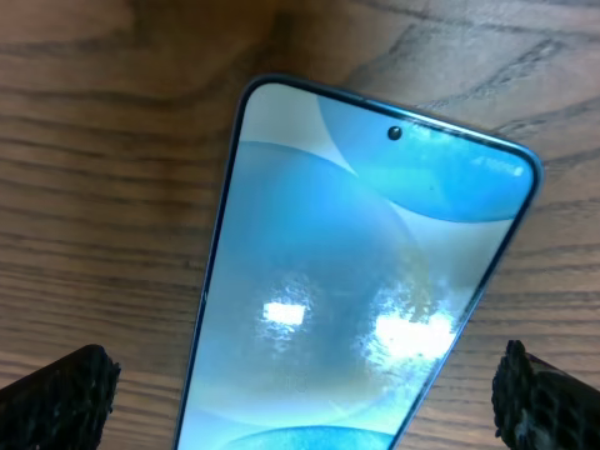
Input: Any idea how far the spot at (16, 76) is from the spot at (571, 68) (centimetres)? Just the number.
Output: 14.4
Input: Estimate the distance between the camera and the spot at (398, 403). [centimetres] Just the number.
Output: 13.8
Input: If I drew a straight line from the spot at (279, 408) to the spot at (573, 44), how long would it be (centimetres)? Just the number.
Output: 13.8
